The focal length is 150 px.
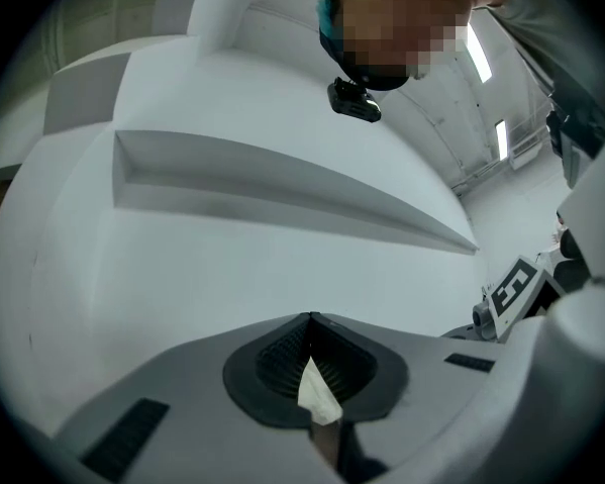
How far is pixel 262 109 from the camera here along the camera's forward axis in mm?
424

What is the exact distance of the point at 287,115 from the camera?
470mm

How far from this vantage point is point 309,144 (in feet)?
1.48

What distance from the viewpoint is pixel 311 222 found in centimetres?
55.1

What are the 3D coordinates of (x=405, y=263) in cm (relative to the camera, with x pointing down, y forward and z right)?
(11.9, 74.8, 57.2)

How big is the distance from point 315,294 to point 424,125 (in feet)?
8.72

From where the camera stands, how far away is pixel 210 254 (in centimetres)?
36.8

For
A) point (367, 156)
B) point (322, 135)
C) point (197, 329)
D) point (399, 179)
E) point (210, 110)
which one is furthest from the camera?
point (399, 179)

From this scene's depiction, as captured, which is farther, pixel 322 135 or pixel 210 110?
pixel 322 135

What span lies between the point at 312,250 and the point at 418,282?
72.6 centimetres

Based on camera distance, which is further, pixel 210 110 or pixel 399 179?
pixel 399 179

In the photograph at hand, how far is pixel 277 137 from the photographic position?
397mm

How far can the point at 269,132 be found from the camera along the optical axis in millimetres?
391

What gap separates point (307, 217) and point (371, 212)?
1.257 ft

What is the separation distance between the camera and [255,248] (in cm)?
42.8

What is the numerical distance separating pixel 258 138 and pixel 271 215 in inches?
9.18

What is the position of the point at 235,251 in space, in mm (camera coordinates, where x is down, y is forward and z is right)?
(25, 401, -183)

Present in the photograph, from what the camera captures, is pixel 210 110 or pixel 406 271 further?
pixel 406 271

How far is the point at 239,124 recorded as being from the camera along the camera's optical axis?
35.4cm

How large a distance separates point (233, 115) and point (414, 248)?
113.9 centimetres

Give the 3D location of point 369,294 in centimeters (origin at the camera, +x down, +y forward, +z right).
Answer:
(20.7, 55.1, 26.0)

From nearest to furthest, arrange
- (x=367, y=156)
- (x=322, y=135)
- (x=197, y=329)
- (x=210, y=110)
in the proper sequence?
(x=197, y=329) → (x=210, y=110) → (x=322, y=135) → (x=367, y=156)

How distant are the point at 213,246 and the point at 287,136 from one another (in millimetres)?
391
